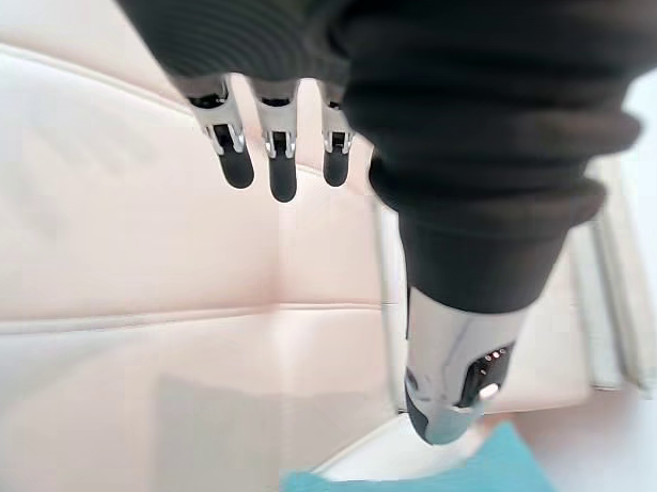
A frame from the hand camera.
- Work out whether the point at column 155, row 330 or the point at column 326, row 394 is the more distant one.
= point at column 326, row 394
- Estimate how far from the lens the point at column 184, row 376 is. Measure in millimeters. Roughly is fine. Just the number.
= 259
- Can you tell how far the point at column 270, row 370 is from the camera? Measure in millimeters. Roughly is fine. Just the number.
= 326
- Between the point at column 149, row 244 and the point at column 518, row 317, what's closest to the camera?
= point at column 518, row 317
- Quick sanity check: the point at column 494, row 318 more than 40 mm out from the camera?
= Yes.
